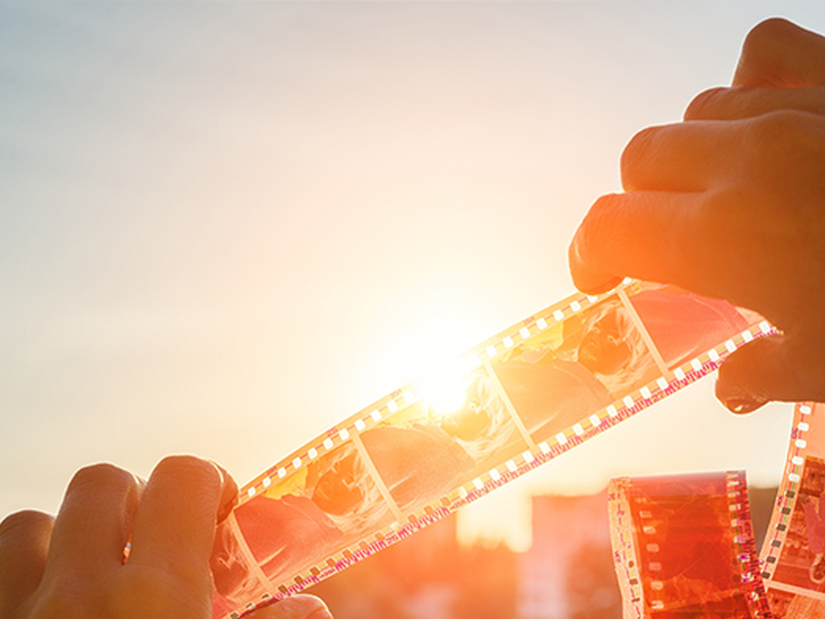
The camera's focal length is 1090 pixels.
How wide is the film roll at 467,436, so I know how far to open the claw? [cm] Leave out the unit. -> 3.2
